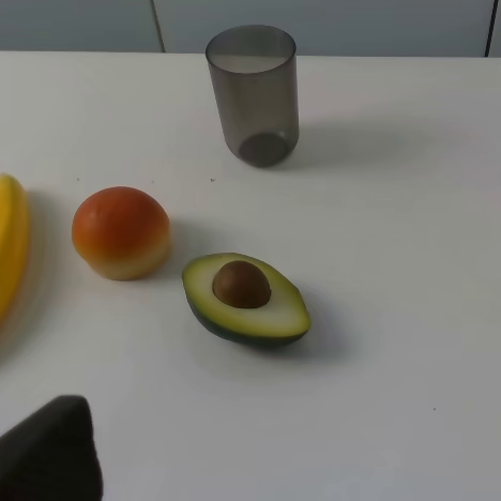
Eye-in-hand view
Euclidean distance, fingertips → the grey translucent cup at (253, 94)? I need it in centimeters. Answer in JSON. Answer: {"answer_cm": 41.3}
